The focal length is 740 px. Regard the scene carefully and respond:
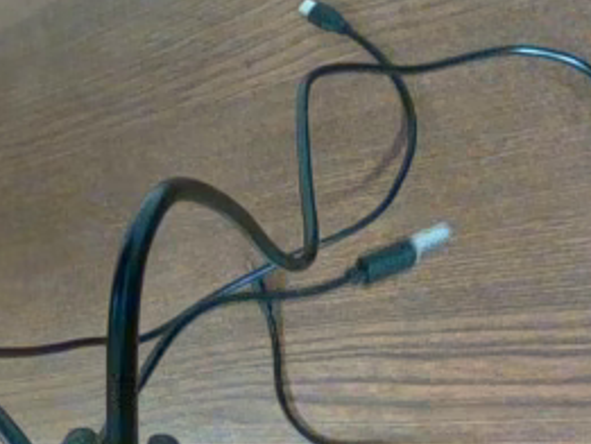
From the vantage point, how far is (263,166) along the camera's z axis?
15.15 inches

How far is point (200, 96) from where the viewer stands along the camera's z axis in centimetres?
40.6

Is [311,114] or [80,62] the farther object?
[80,62]

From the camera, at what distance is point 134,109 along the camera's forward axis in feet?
1.397

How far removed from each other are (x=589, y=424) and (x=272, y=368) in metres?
0.137

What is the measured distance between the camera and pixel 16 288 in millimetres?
460

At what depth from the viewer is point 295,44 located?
382mm

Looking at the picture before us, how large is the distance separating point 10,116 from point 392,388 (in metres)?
0.305

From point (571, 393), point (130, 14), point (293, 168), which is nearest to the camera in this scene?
point (571, 393)

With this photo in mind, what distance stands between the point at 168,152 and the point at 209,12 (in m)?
0.082

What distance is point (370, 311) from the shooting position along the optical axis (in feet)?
1.167

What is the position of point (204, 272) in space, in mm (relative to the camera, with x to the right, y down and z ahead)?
(-50, 27, 397)

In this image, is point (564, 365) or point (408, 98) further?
point (408, 98)

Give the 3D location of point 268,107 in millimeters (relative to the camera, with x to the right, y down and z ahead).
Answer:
(-15, -59, 387)

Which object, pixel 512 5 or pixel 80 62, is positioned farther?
pixel 80 62

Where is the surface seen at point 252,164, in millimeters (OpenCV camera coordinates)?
(-24, -30, 389)

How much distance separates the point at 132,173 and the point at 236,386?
0.446 ft

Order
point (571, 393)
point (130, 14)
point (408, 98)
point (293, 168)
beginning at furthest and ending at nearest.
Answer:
point (130, 14)
point (293, 168)
point (408, 98)
point (571, 393)

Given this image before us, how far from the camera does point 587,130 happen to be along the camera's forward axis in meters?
0.322

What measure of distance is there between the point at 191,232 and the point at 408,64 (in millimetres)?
141

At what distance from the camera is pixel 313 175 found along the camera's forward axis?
37.2 centimetres

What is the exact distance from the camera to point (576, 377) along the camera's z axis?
1.043 ft

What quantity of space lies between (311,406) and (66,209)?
0.637 feet
